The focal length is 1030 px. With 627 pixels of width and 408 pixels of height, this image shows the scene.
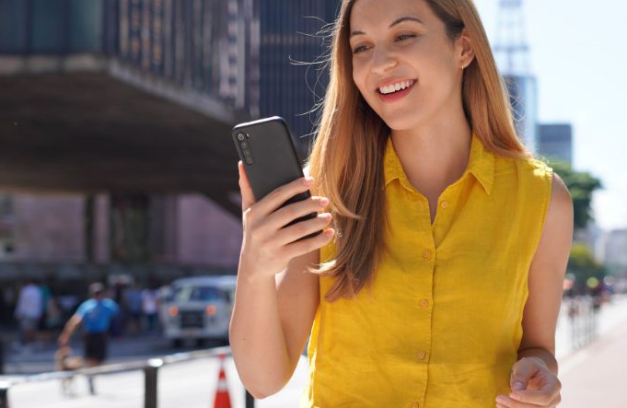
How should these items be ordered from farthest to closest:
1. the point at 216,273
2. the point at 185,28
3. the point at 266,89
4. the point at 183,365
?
1. the point at 216,273
2. the point at 266,89
3. the point at 185,28
4. the point at 183,365

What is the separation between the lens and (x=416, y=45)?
226 cm

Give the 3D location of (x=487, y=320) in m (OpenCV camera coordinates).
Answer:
(0.37, 0.25, 2.19)

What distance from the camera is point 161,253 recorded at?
251 ft

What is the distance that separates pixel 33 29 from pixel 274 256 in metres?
28.5

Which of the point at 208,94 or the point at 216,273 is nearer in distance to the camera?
the point at 208,94

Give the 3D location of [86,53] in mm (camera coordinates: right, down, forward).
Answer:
(-6223, -4109, 28482)

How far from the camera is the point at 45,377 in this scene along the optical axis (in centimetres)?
521

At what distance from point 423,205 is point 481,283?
8.9 inches

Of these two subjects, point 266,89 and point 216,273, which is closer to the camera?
point 266,89

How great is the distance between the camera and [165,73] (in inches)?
1275

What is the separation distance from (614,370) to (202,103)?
19.4m

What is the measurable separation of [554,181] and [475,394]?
532 millimetres

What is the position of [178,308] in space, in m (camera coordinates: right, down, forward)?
(-3.70, 2.87, 28.31)

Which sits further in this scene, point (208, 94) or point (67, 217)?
point (67, 217)

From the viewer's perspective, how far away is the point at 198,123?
37.2 m

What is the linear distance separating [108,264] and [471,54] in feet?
139

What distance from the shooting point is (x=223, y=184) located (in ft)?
183

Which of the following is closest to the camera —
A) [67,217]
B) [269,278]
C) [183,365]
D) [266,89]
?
[269,278]

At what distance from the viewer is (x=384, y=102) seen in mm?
2272

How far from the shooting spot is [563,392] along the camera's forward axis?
15767mm

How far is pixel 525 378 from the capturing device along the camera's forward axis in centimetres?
211

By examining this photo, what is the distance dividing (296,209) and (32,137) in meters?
38.7
